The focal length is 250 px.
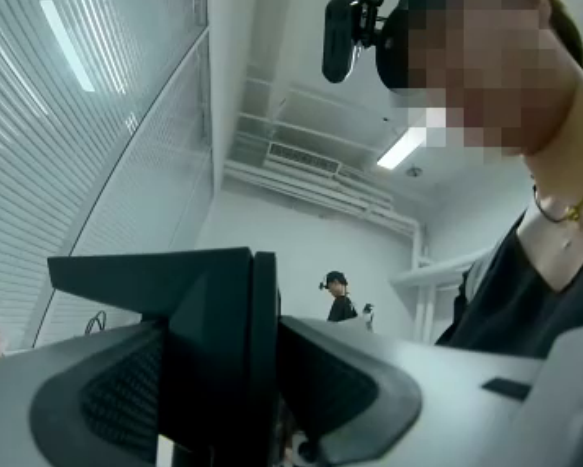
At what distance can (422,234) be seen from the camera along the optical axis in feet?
12.039

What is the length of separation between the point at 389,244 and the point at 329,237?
1012 mm

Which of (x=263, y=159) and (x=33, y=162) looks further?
(x=263, y=159)

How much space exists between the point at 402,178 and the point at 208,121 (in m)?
2.844

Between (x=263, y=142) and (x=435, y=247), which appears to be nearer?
(x=263, y=142)

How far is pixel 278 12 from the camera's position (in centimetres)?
170.8

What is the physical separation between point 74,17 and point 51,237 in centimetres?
57.6

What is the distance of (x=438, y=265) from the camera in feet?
9.107

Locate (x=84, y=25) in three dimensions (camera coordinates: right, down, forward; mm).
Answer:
(-447, -480, 308)

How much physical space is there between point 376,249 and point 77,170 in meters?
3.702

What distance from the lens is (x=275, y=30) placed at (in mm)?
1879

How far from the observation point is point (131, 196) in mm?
850

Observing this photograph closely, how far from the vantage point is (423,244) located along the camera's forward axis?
11.838 feet

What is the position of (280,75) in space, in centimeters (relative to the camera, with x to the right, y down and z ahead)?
(-4.6, -160.1, 224.3)

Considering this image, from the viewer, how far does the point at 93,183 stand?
58.7 centimetres

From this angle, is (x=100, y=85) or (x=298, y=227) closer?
(x=100, y=85)

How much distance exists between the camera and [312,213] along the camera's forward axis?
3.537 m
